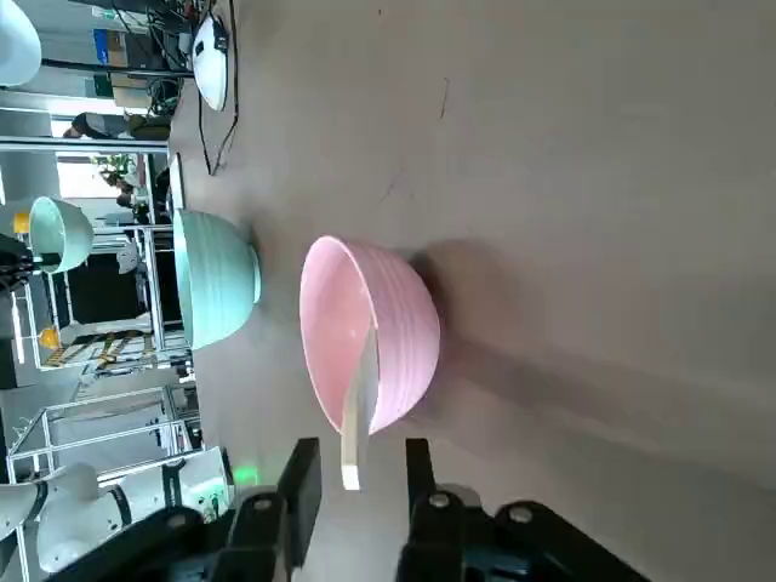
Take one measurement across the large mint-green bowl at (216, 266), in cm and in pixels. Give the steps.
Real span ≈ 16.6 cm
Opposite edges: (212, 215), (224, 338)
Span in the image = √((224 - 212)² + (338 - 215)²) = 124 px
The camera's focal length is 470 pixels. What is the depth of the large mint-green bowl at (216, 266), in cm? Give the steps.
Depth = focal length · real span / span in the image = 470 · 16.6 / 124 = 62.9 cm
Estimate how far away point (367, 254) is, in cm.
25.0
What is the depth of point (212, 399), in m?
1.339
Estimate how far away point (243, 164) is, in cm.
69.0
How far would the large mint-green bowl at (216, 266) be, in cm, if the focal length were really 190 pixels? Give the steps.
Depth = focal length · real span / span in the image = 190 · 16.6 / 124 = 25.4 cm
